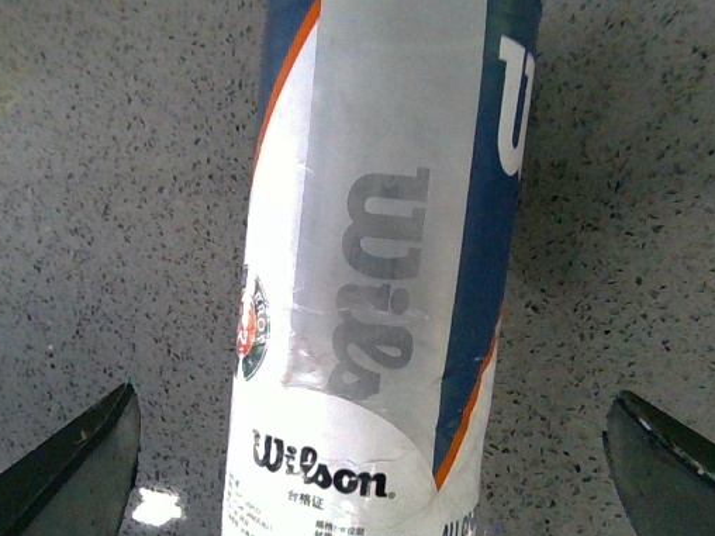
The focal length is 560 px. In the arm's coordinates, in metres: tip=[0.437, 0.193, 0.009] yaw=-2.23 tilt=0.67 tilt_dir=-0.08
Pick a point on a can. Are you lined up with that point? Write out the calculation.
Can: pixel (377, 286)
Going straight down, the gripper lands at: (392, 384)
Offset right in the picture ≈ -0.003 m
Offset up in the picture ≈ 0.022 m
Picture right, in the arm's axes = (cos(yaw), sin(yaw)) = (cos(-2.23), sin(-2.23)) = (-0.612, -0.790)
Picture up, in the arm's axes = (-sin(yaw), cos(yaw)) = (0.790, -0.612)
Move = offset right × picture right + offset up × picture up = -0.003 × (-0.612, -0.790) + 0.022 × (0.790, -0.612) = (0.019, -0.011) m
Goal = tip + move = (0.437, 0.193) + (0.019, -0.011) = (0.456, 0.182) m
Length of the move = √(0.019² + (-0.011)²) = 0.022 m
Lined up (within 0.02 m)? 0.022 ≥ 0.02, so no
